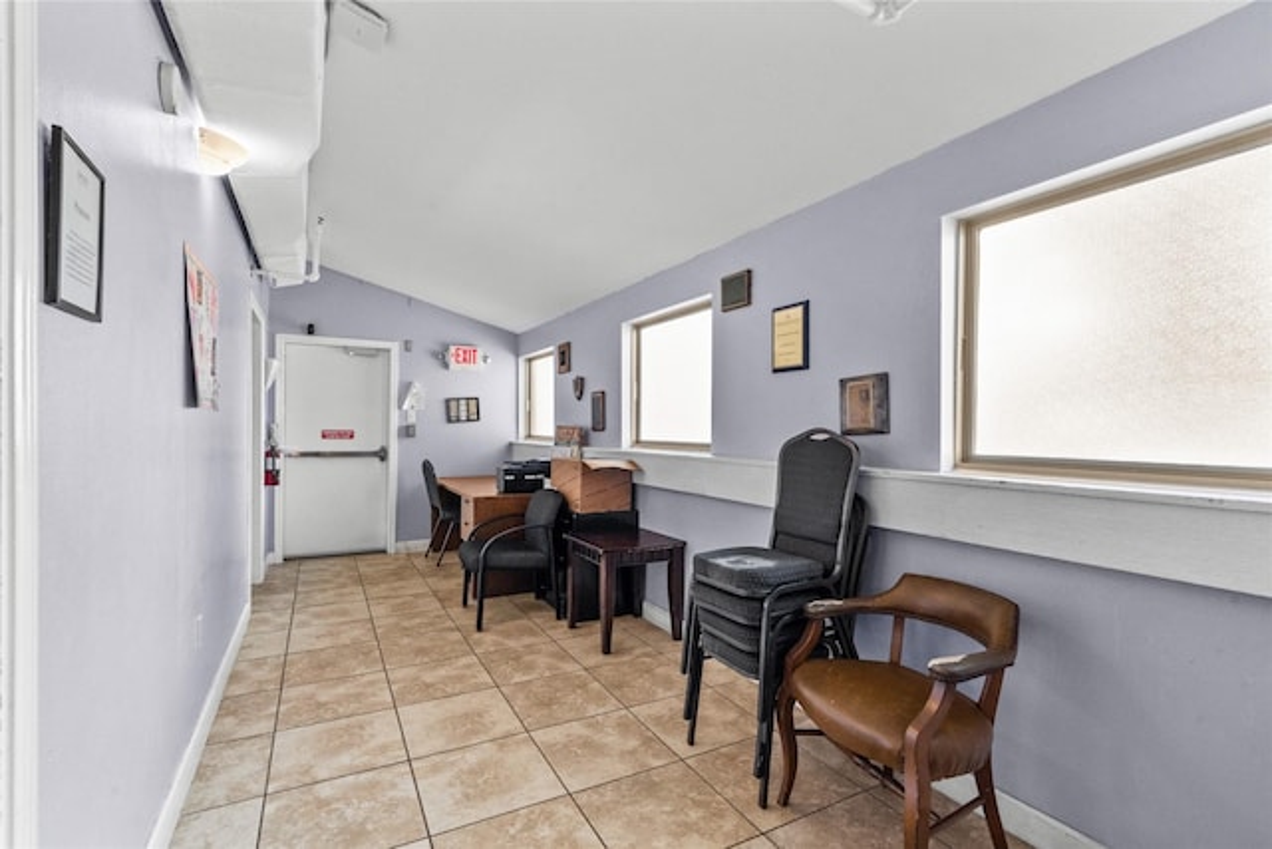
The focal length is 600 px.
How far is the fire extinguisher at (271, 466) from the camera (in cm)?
514.5
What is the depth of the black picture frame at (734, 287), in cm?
323.2
